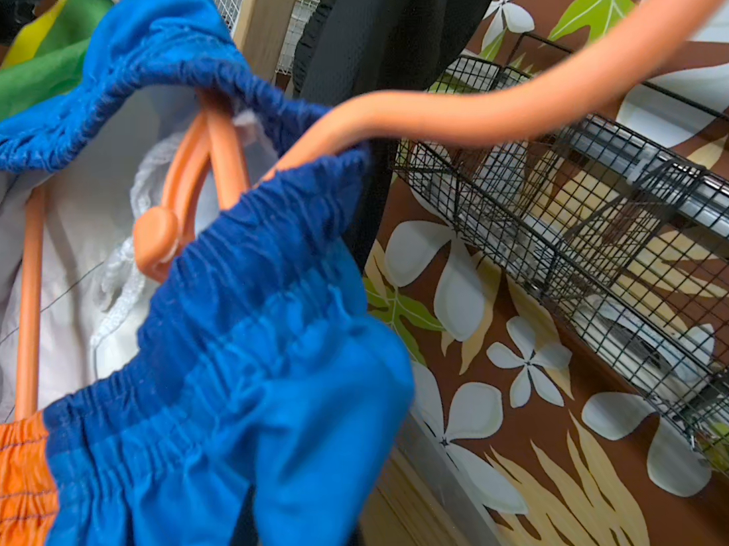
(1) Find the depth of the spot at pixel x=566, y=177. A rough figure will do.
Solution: approx. 53 centimetres
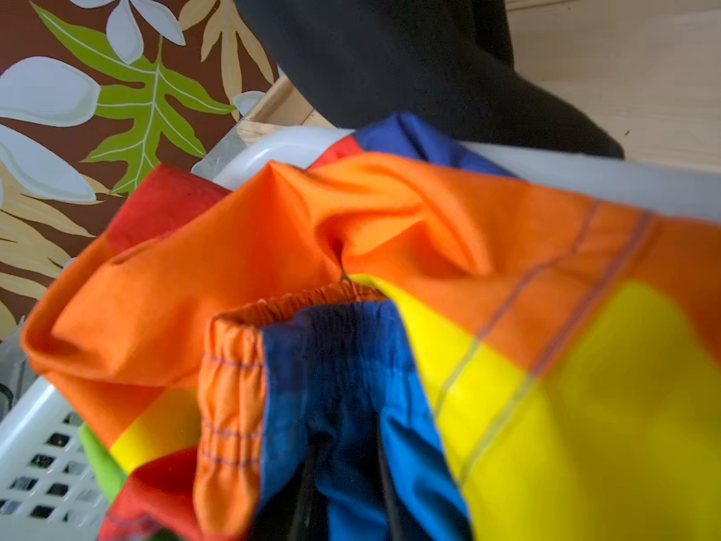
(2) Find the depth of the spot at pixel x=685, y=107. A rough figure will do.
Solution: approx. 18 centimetres
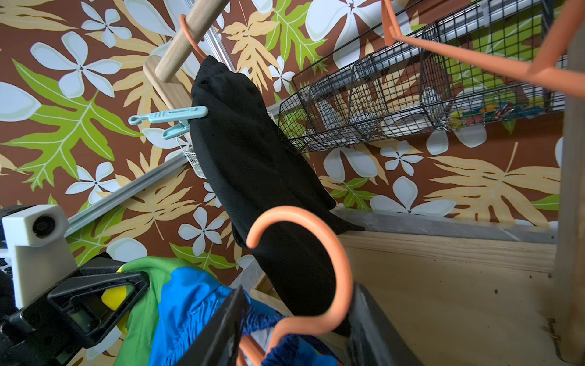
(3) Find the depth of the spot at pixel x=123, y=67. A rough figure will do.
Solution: approx. 55 centimetres
